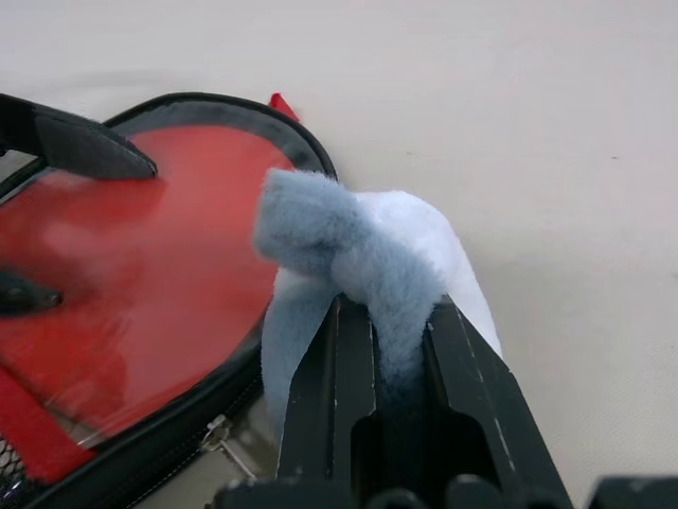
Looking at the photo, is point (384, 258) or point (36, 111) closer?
point (384, 258)

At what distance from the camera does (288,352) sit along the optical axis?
0.286 ft

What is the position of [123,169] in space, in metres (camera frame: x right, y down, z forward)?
(-0.099, -0.040, 0.196)

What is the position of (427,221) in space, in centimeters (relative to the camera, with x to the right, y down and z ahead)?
(2.0, -0.7, 9.0)

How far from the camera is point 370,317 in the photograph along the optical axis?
0.071 m

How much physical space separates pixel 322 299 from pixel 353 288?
0.011 m

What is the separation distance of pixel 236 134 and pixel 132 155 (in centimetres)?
4.9

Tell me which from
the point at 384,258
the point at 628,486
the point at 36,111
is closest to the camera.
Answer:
the point at 628,486

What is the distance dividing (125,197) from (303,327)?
14.8 centimetres

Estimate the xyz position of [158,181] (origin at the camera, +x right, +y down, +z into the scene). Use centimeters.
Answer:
(-8.4, -3.5, 19.9)

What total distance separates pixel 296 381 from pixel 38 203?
19.4 centimetres

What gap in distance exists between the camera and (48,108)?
0.180m

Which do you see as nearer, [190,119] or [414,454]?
[414,454]

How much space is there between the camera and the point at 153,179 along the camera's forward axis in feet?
0.656

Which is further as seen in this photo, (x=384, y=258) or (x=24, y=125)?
(x=24, y=125)

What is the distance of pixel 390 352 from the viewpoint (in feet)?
0.224

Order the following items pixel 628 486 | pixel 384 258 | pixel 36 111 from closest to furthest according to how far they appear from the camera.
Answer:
pixel 628 486 < pixel 384 258 < pixel 36 111

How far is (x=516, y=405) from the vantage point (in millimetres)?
60

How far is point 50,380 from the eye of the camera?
0.139 metres

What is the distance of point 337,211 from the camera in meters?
0.076

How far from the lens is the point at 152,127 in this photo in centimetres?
22.0
